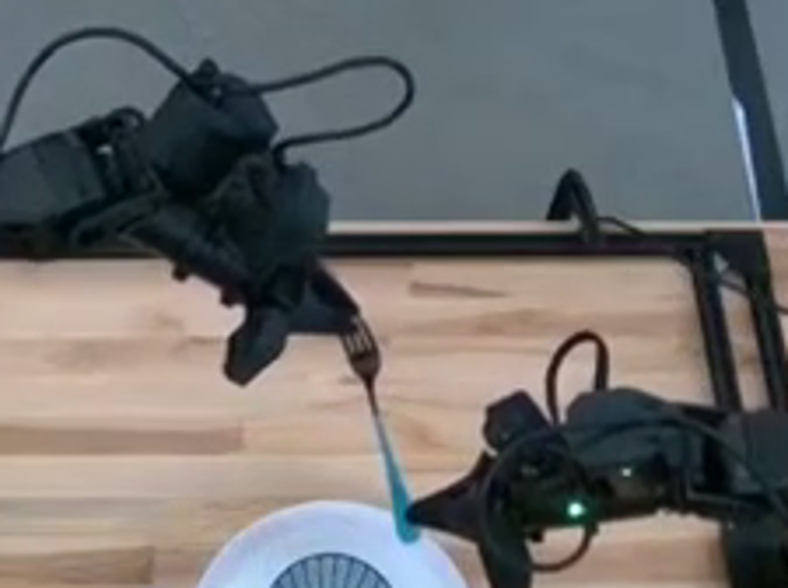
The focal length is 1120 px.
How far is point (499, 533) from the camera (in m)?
0.788
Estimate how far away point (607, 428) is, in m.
0.753
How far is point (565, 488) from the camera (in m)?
0.827
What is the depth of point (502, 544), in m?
0.783
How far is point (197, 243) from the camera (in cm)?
77.7
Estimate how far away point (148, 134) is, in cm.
73.0
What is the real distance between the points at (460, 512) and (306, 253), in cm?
23.4
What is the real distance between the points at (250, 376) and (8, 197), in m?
0.202
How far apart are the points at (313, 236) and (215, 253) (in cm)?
7.2
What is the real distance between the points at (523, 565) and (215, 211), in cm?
33.2
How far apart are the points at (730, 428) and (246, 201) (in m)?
0.379
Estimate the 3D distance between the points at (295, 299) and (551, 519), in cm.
25.5
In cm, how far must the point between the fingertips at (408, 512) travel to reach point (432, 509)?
3.0
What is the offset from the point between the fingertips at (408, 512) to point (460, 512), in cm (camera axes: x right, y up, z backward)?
3.7, 0.3, 3.2
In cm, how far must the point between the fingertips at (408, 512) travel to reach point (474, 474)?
6.4
